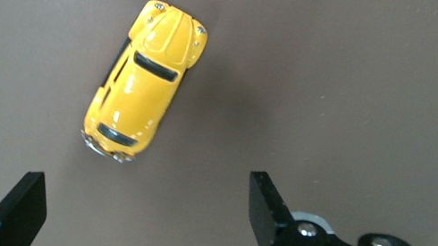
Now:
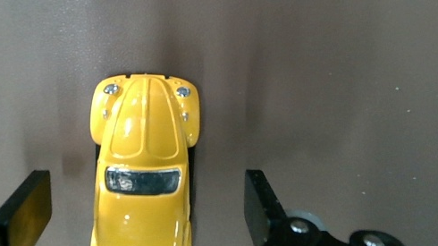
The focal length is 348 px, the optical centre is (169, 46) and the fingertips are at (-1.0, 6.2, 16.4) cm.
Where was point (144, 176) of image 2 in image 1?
[156, 66]
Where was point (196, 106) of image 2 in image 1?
[204, 42]
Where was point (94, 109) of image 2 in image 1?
[142, 13]
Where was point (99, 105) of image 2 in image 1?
[147, 12]
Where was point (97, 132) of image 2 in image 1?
[135, 30]
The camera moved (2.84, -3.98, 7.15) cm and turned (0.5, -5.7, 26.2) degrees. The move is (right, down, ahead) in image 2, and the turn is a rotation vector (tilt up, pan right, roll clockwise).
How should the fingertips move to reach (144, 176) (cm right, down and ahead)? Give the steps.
Match in image 1: (156, 66)
Lens distortion: small
Corrected for the turn = (156, 66) rotated by (-0.5, 5.7, -26.2) degrees = (200, 65)
Disparity in y = 65 - 176 = -111 px
Pixels from centre = 65 - 46 = 19 px
Depth = (focal length * move down - pixels from centre * move ahead) / disparity = (348 * (-3.98) - 19 * 7.15) / (-111) = (-1385.04 - 135.85) / (-111) = -1520.89 / (-111) = 13.7 cm
Right of the camera = (x - centre x) * depth / focal length = (144 - 169) * 13.7 / 348 = -1.0 cm
Down from the camera = (y - centre y) * depth / focal length = (176 - 46) * 13.7 / 348 = 5.1 cm
Offset = (right, down, depth) - fingertips = (-1.0, 5.1, 13.7) - (-1.0, 6.2, 16.4) = (0.0, -1.1, -2.7) cm
Between the fingers? maybe
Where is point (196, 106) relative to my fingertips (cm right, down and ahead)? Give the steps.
Match in image 1: (204, 42)
Lens distortion: small
Corrected for the turn = (204, 42) rotated by (-0.5, 5.7, -26.2) degrees = (233, 22)
Disparity in y = 22 - 106 = -84 px
Pixels from centre = 22 - 46 = -24 px
Depth = (focal length * move down - pixels from centre * move ahead) / disparity = (348 * (-3.98) - (-24) * 7.15) / (-84) = (-1385.04 - (-171.6)) / (-84) = -1213.44 / (-84) = 14.4 cm
Right of the camera = (x - centre x) * depth / focal length = (196 - 169) * 14.4 / 348 = 1.1 cm
Down from the camera = (y - centre y) * depth / focal length = (106 - 46) * 14.4 / 348 = 2.5 cm
Offset = (right, down, depth) - fingertips = (1.1, 2.5, 14.4) - (-1.0, 6.2, 16.4) = (2.1, -3.7, -2.0) cm
Between the fingers? no
